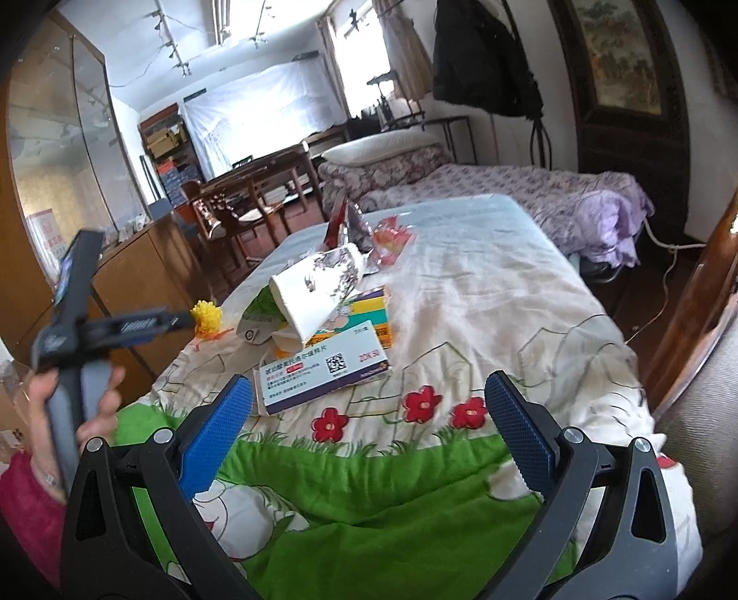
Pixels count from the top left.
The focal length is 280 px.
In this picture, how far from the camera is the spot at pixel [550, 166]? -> 122.5 centimetres.
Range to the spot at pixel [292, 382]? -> 20.5 centimetres.
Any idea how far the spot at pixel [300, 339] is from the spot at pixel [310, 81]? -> 395.6 centimetres.
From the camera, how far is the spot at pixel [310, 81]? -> 288.2 centimetres.
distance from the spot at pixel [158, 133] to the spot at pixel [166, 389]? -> 399.5 centimetres.
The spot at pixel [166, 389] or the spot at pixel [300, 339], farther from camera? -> The spot at pixel [166, 389].
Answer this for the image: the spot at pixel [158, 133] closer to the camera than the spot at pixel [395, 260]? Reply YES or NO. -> NO.
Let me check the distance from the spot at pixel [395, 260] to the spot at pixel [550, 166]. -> 146.6 centimetres.
